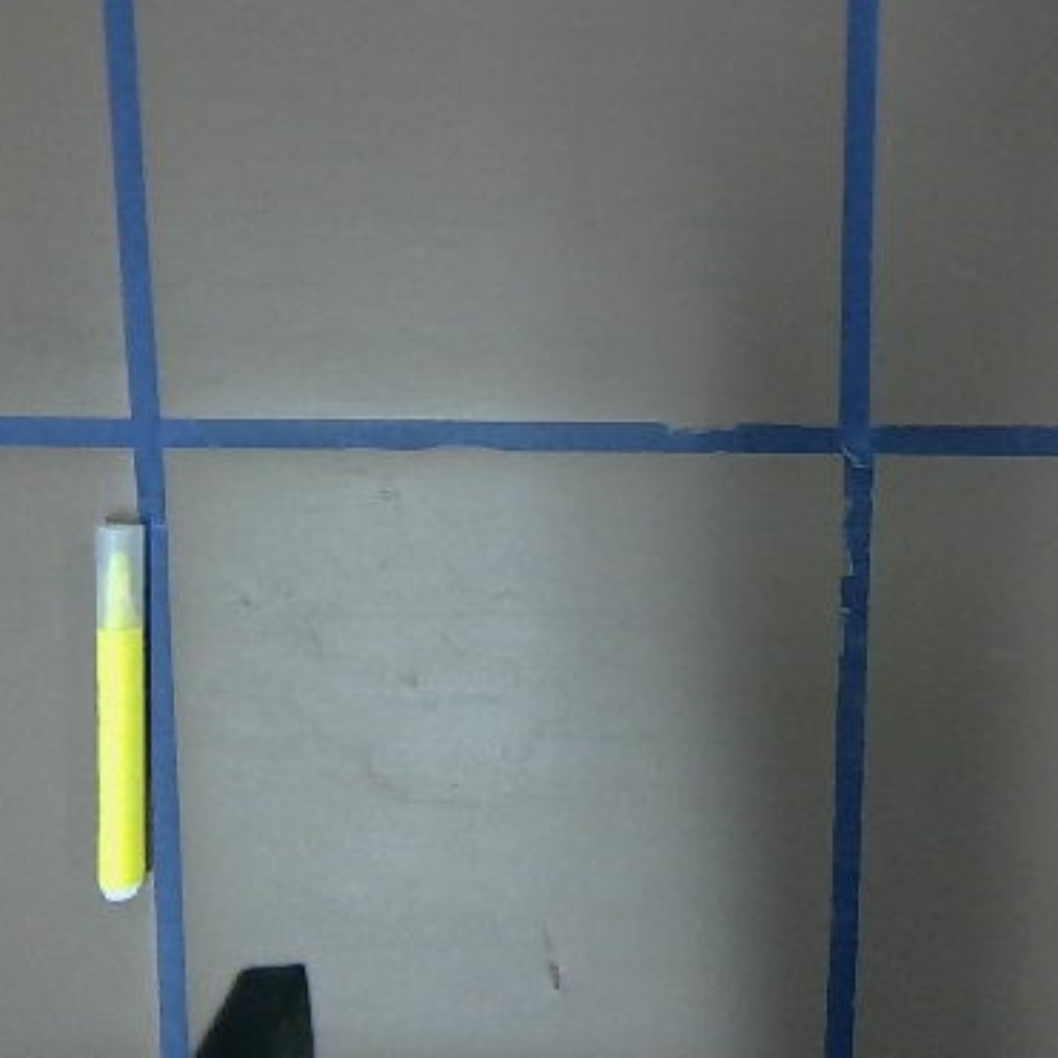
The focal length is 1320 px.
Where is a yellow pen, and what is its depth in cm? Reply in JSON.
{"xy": [118, 540], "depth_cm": 44.9}
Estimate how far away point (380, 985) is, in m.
0.480
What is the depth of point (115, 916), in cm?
47.8
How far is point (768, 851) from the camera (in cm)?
46.9
